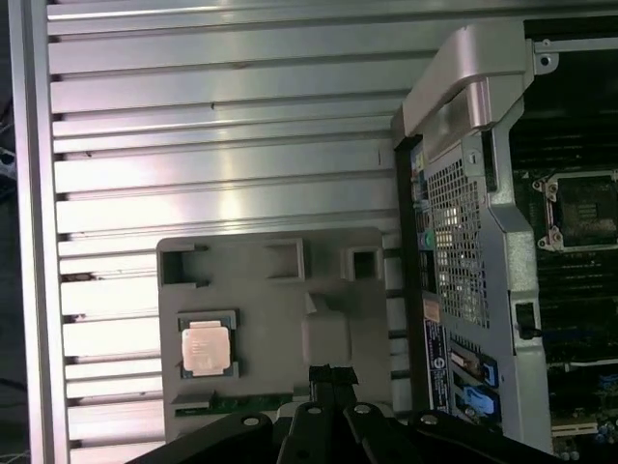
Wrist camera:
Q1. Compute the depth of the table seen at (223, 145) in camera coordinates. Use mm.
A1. The distance between the lens and the table seen at (223, 145) is 376 mm.

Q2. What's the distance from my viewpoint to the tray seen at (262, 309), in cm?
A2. The tray seen at (262, 309) sits 36.4 cm from the camera.

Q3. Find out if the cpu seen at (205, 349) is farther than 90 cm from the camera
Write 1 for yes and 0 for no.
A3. 0

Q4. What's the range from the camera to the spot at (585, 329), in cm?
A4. The spot at (585, 329) lies at roughly 36.0 cm from the camera.

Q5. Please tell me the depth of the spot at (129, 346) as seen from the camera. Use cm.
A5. The spot at (129, 346) is at a depth of 36.6 cm.

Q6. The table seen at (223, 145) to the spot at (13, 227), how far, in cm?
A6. The segment joining the table seen at (223, 145) and the spot at (13, 227) has a length of 113.9 cm.

